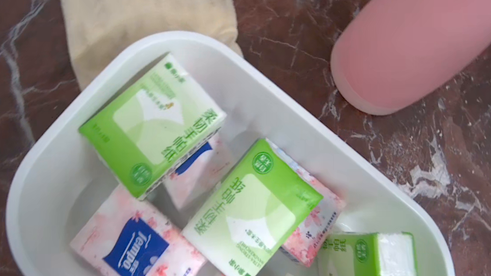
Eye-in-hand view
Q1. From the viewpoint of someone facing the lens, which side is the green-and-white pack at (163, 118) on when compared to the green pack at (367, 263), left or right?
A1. right

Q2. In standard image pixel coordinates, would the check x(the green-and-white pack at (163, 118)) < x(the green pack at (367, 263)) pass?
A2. yes

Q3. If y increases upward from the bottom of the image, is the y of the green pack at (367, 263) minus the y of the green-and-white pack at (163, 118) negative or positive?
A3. negative

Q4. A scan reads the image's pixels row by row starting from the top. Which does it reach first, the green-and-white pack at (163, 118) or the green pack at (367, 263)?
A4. the green-and-white pack

